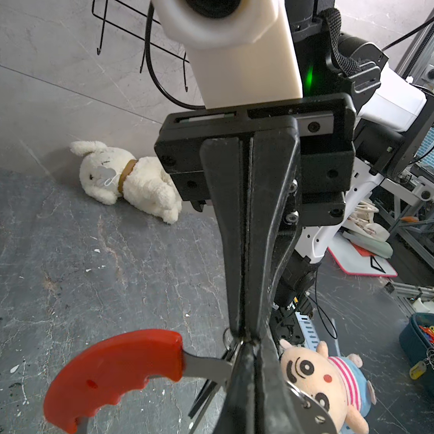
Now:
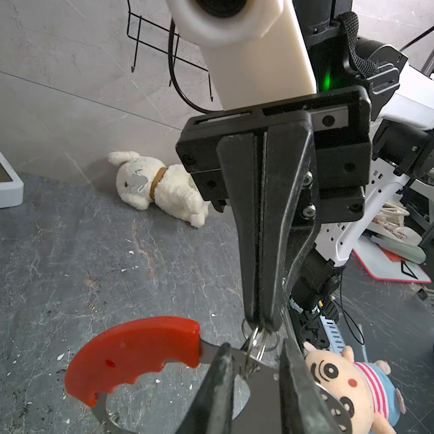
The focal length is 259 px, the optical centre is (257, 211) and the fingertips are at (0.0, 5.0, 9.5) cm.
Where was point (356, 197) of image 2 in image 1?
[337, 203]
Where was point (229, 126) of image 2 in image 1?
[212, 127]
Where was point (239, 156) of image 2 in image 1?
[225, 163]
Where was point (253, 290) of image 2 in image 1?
[238, 303]
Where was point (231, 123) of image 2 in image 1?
[215, 124]
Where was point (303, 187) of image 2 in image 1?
[289, 195]
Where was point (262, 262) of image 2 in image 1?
[248, 274]
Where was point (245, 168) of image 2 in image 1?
[231, 175]
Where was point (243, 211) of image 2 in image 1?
[228, 220]
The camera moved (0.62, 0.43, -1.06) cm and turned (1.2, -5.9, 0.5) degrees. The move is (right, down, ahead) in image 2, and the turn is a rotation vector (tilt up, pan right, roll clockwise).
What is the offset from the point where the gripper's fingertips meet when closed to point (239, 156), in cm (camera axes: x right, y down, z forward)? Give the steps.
In image 1: (225, 163)
Lens distortion: small
With the camera's turn undone = (225, 163) rotated by (-1.2, 5.9, -0.5) degrees = (252, 169)
Parallax in x = 252 - 239 = 13 px
Pixels from centre = 252 - 257 = -5 px
Depth = (focal length * move right - pixels from centre * move ahead) / parallax = (259 * 0.62 - (-5) * (-1.06)) / 13 = (160.58 - 5.3) / 13 = 155.28 / 13 = 11.9 cm
Right of the camera ≈ -0.8 cm
Down from the camera ≈ -2.4 cm
Offset = (right, down, depth) - fingertips = (-0.8, -2.4, 11.9) - (0.0, 5.0, 9.5) = (-0.8, -7.4, 2.4) cm
Between the fingers? no
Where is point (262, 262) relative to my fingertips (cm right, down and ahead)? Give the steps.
In image 1: (248, 274)
Lens distortion: small
With the camera's turn undone = (248, 274) rotated by (-1.2, 5.9, -0.5) degrees = (275, 280)
Parallax in y = 280 - 262 = 18 px
Pixels from centre = 280 - 211 = 69 px
Depth = (focal length * move down - pixels from centre * move ahead) / parallax = (259 * 0.43 - 69 * (-1.06)) / 18 = (111.37 - (-73.14)) / 18 = 184.51 / 18 = 10.3 cm
Right of the camera = (x - centre x) * depth / focal length = (262 - 257) * 10.3 / 259 = 0.2 cm
Down from the camera = (y - centre y) * depth / focal length = (262 - 211) * 10.3 / 259 = 2.0 cm
Offset = (right, down, depth) - fingertips = (0.2, 2.0, 10.3) - (0.0, 5.0, 9.5) = (0.2, -3.0, 0.8) cm
Between the fingers? no
